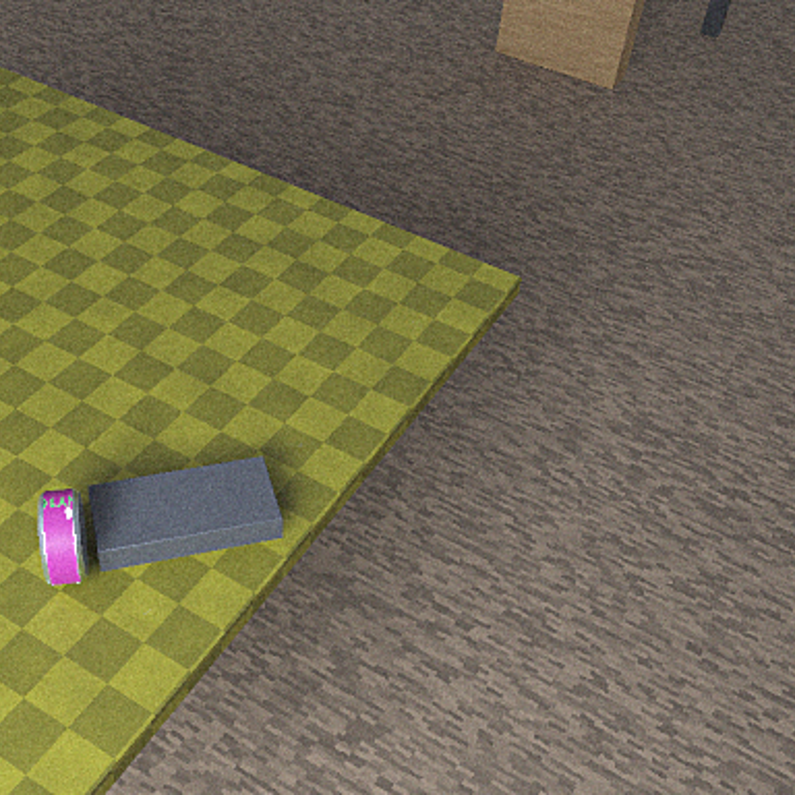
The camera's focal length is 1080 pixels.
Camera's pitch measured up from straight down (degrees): 46
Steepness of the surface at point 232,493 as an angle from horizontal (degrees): 0
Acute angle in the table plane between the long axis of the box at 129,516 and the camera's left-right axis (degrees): 18
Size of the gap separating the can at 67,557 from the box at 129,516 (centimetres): 0.7
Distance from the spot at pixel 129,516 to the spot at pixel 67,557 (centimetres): 8.9
